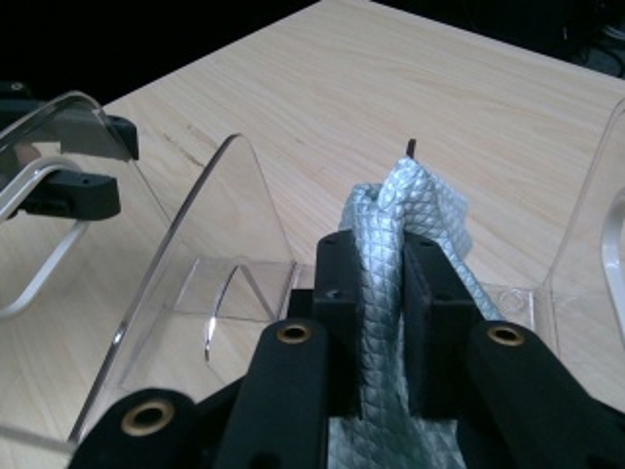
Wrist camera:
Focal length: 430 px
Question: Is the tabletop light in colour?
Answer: Yes, it is.

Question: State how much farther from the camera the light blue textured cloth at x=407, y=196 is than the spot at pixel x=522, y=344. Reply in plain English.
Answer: 5.2 centimeters more distance.

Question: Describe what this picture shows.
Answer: A black robotic gripper holds a piece of pale blue textured cloth above a light wooden table, with clear plastic holders around it and another black gripper at the left.

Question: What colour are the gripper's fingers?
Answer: Black

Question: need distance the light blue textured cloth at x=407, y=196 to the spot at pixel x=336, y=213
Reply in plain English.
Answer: Roughly 20.9 centimeters.

